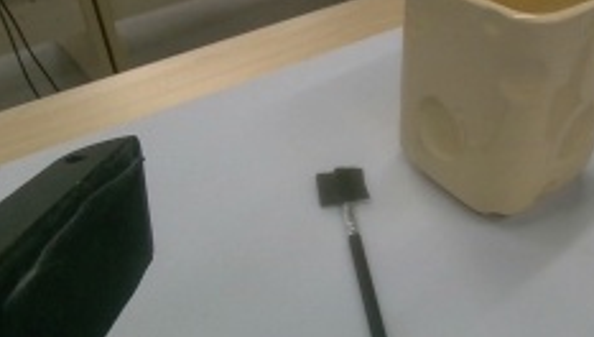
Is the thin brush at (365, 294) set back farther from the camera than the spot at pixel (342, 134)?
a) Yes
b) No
b)
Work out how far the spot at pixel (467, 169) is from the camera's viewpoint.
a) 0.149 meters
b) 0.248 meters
b)
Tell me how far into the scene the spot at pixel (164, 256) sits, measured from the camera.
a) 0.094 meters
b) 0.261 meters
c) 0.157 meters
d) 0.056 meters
b)
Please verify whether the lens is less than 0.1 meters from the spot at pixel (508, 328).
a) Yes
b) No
b)
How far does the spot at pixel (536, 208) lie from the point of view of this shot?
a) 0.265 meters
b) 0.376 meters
a)
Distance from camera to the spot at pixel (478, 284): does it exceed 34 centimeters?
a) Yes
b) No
b)
